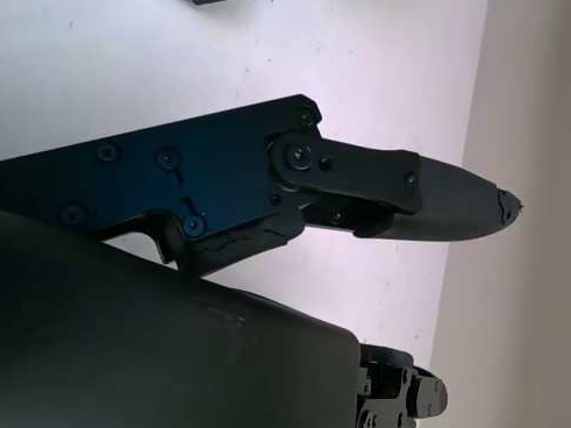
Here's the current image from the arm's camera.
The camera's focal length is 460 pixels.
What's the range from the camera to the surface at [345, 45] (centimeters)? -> Around 32.9 cm.
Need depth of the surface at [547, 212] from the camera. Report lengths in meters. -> Somewhere near 0.578 m.
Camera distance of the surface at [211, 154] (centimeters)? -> I'd say 7.9 cm.
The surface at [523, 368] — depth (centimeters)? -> Around 56.6 cm.
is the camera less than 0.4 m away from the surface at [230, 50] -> Yes.
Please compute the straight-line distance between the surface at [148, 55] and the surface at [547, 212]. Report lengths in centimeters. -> Around 56.1 cm.
